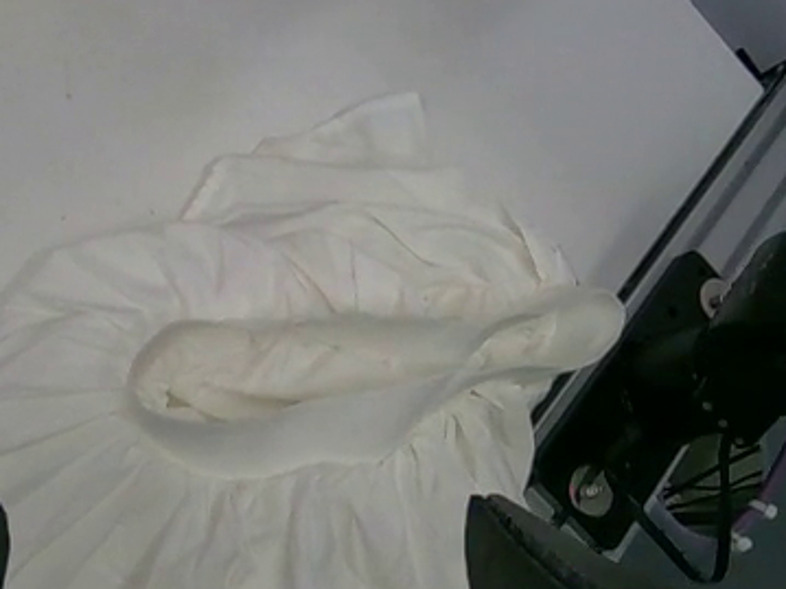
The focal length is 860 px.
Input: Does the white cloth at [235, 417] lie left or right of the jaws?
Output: It's left for the white cloth at [235, 417].
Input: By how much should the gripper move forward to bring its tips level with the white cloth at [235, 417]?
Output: 14.9 cm.
